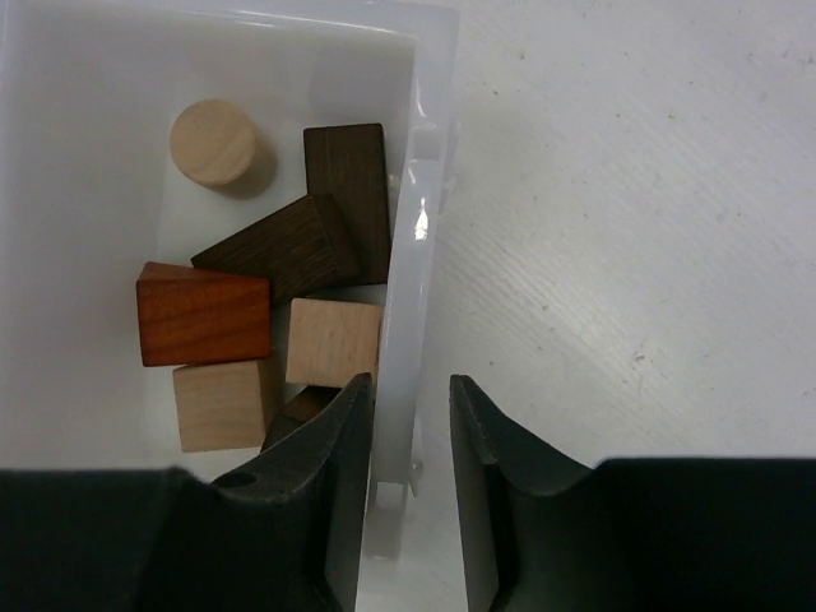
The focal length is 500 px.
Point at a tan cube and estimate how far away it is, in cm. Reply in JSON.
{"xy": [333, 334], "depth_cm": 17.7}
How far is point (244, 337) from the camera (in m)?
0.18
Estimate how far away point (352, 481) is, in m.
0.10
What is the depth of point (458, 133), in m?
0.20
